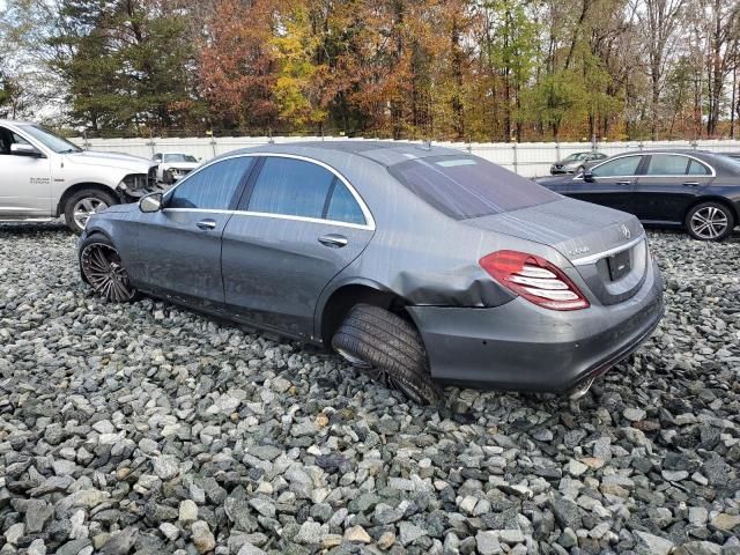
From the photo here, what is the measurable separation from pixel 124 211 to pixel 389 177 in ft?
9.16

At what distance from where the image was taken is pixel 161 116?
34375 mm

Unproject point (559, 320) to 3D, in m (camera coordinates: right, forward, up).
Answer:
(0.87, 2.54, -0.20)

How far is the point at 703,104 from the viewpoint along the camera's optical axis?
133 ft

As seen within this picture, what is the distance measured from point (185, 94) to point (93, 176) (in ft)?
91.6

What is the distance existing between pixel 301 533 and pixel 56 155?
7.92 meters

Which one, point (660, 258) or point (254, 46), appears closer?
point (660, 258)

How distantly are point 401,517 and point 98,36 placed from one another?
1476 inches

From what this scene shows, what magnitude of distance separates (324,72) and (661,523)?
3054 centimetres

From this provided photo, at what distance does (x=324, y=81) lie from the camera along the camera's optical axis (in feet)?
100

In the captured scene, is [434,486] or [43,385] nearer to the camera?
[434,486]

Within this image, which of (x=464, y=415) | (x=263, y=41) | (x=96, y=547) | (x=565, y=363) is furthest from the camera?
(x=263, y=41)

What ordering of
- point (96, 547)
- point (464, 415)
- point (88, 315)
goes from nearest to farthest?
point (96, 547)
point (464, 415)
point (88, 315)

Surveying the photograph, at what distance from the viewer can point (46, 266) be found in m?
6.49

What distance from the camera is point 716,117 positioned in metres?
40.4

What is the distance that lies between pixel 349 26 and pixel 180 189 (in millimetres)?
29446

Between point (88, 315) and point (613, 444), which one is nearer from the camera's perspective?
point (613, 444)

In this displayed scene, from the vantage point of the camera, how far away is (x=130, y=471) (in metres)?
2.61

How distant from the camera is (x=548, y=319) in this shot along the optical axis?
8.35 ft

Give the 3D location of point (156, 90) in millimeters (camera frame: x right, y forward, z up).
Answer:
(-12622, 32906, 11048)

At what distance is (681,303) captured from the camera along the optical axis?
189 inches

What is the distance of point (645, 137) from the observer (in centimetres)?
4025

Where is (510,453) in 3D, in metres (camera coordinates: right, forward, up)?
(0.69, 2.73, -0.86)
